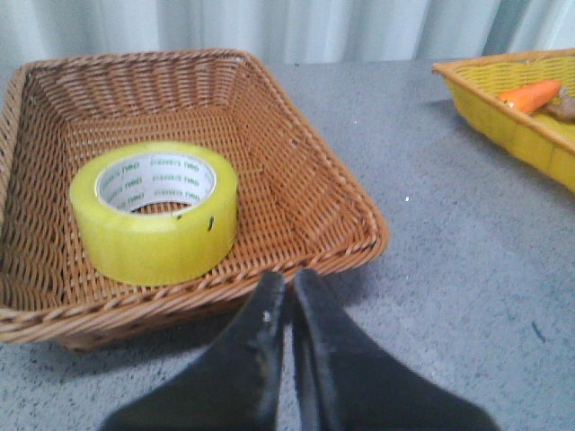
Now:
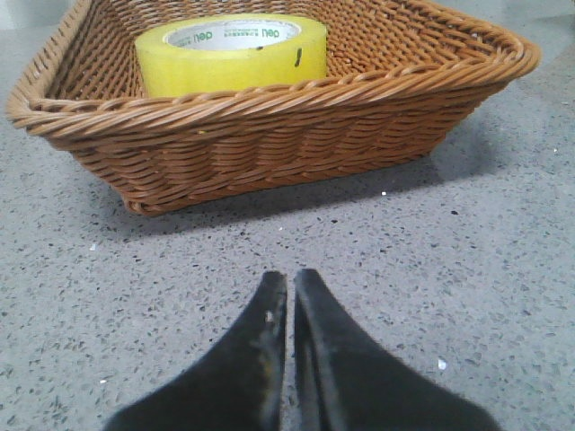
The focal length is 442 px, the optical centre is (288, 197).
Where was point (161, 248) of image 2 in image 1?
[91, 390]
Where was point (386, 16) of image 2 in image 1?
[292, 141]
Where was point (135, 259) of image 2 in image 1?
[70, 402]
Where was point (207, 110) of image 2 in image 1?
[134, 315]
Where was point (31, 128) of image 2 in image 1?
out of view
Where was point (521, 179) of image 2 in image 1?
[377, 311]
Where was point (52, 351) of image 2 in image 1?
out of view
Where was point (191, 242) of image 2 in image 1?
[117, 383]
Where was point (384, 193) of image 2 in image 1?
hidden
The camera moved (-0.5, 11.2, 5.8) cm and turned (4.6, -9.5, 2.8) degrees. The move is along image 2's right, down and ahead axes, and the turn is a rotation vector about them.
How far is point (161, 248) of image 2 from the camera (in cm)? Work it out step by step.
Same point in image 1: (91, 390)
Lens distortion: small
Without the rotation = (91, 390) rotated by (-4.6, 9.5, -2.8) degrees = (178, 429)
Parallax in y = 429 - 248 = 181 px
Pixels from centre = 429 - 197 = 232 px
Depth = (focal length · move down - pixels from centre · move ahead) / parallax = (442 · 11.2 - 232 · 5.8) / 181 = (4950.4 - 1345.6) / 181 = 3604.8 / 181 = 19.9 cm
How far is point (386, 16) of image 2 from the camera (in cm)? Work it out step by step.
Same point in image 1: (292, 141)
Lens distortion: small
Without the rotation = (292, 141) rotated by (-4.6, 9.5, -2.8) degrees = (364, 174)
Parallax in y = 174 - 16 = 158 px
Pixels from centre = 174 - 197 = -23 px
Depth = (focal length · move down - pixels from centre · move ahead) / parallax = (442 · 11.2 - (-23) · 5.8) / 158 = (4950.4 - (-133.4)) / 158 = 5083.8 / 158 = 32.2 cm
